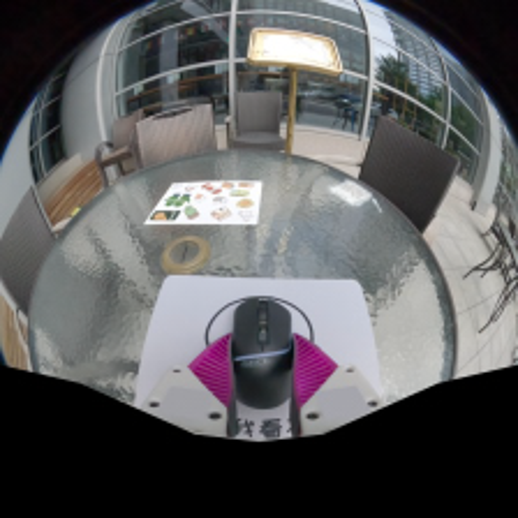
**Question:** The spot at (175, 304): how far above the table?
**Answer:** 0.0 inches

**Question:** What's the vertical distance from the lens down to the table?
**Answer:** 8.5 inches

